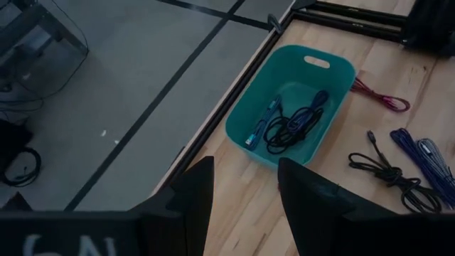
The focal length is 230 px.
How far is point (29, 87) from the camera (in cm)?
235.3
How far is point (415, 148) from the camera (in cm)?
47.0
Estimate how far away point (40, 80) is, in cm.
235.8
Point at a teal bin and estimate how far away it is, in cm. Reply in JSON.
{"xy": [293, 77], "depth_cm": 60.2}
